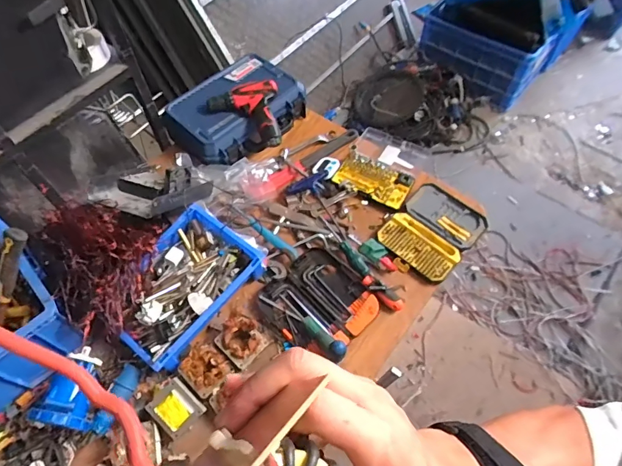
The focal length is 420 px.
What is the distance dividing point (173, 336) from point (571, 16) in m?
2.388

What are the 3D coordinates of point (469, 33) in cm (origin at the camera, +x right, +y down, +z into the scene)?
(80.8, -101.8, 219.8)

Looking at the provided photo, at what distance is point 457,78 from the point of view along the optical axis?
2300mm

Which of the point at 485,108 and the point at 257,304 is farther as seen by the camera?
the point at 485,108

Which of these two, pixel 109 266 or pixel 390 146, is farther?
pixel 390 146

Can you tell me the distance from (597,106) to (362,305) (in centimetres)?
227.7

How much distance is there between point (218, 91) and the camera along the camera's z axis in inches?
45.52

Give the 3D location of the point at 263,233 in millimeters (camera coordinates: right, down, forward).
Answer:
(-111, 2, 985)

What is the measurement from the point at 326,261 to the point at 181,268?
0.327 m

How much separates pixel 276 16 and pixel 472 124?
3.907ft

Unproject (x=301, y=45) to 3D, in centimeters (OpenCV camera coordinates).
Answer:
(-5.0, -91.1, 205.3)

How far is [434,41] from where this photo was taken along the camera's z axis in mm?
2448

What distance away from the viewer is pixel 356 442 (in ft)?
0.616

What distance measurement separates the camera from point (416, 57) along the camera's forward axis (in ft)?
8.585

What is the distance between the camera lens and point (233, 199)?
1.021 metres

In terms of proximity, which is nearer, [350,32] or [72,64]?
[72,64]

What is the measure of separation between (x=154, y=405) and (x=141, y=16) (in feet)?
5.780

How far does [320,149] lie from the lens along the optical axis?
1168 mm

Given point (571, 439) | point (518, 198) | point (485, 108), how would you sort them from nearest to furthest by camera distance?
point (571, 439) → point (518, 198) → point (485, 108)

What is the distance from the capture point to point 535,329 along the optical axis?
5.709ft

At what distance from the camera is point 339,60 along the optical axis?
90.25 inches

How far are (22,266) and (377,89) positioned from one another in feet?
6.859

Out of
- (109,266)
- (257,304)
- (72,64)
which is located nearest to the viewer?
(109,266)
